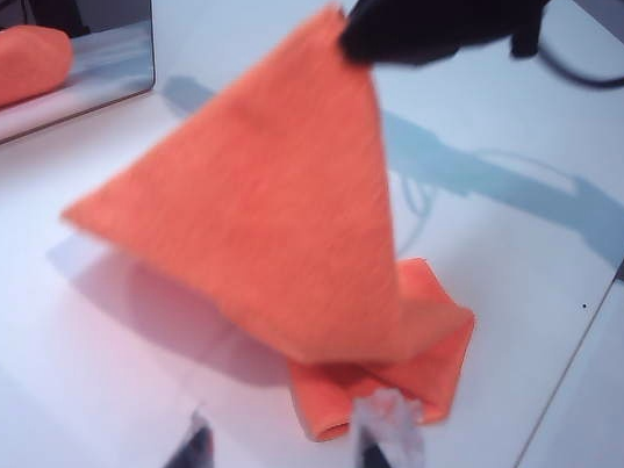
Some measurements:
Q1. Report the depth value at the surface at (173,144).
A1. 223 mm.

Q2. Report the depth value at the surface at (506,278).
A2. 438 mm.

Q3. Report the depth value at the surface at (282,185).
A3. 225 mm.

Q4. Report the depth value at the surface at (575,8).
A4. 993 mm.

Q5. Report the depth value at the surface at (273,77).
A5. 208 mm.

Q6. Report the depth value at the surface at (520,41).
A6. 237 mm.

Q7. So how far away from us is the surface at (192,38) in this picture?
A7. 450 mm.

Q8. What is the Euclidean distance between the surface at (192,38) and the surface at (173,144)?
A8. 263 mm.

